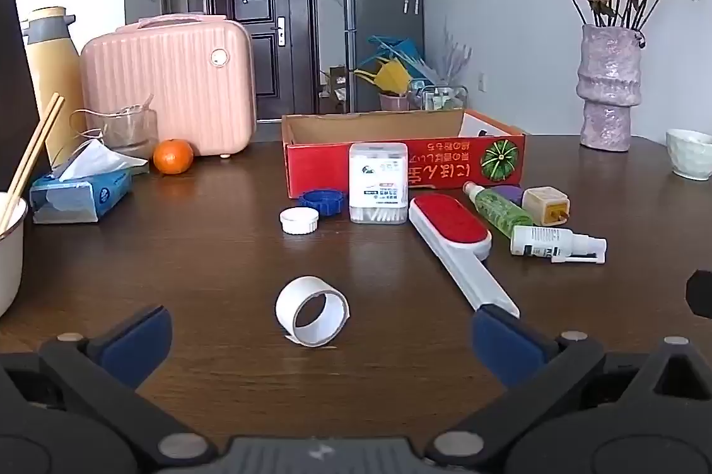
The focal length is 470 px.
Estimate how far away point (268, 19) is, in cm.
483.8
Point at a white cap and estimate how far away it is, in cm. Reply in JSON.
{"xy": [299, 220], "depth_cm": 50.6}
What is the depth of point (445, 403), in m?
0.261
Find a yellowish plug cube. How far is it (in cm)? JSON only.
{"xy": [547, 205], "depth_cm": 48.2}
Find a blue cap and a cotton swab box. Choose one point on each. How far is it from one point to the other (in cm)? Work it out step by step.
Blue cap: pixel (324, 202), depth ≈ 56.7 cm
Cotton swab box: pixel (379, 181), depth ≈ 51.0 cm
Gap across the image ≈ 6.4 cm
Depth gap = 56.7 − 51.0 = 5.7 cm
Total distance = √(gap across the image² + depth gap²) = √(6.4² + 5.7²) = 8.6 cm
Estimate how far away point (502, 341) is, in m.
0.113
